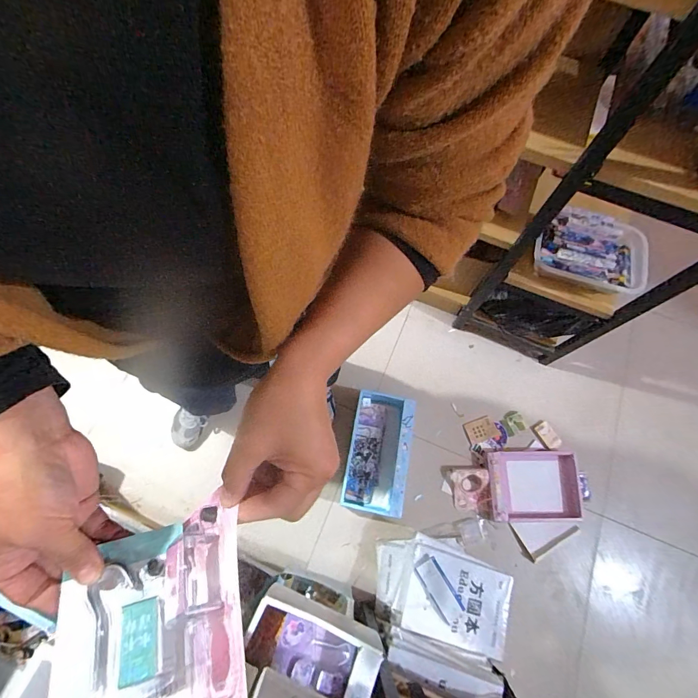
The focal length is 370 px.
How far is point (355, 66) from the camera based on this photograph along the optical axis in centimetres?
15.0

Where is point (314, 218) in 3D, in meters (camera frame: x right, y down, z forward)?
(-0.020, -0.075, 0.212)

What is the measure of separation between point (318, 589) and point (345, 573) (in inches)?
7.87

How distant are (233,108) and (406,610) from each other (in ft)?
3.554

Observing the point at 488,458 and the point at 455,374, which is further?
the point at 455,374

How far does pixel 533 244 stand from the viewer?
89.0 centimetres

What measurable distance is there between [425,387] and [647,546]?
2.538 feet

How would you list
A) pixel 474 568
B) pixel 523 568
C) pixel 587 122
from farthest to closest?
pixel 523 568, pixel 474 568, pixel 587 122

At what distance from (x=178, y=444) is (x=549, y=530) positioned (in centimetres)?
112.0

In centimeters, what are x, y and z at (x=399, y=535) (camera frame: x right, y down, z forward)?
(14.3, 53.2, 105.3)

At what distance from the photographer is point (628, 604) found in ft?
3.413

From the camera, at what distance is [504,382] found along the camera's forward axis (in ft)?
3.962

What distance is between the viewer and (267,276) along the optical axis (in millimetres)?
216

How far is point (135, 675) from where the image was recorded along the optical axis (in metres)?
0.224

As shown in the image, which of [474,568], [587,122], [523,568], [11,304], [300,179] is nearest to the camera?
[300,179]

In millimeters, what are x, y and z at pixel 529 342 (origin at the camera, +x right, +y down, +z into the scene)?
(575, -22, 1175)

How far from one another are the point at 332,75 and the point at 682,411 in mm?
1458

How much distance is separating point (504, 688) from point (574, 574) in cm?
41.5

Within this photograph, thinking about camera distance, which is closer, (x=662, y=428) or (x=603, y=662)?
(x=603, y=662)

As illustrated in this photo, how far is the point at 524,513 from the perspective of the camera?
106.5 cm

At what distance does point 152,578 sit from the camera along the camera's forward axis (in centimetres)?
27.1

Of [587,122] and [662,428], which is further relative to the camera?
[662,428]

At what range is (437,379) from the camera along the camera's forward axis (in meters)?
1.237
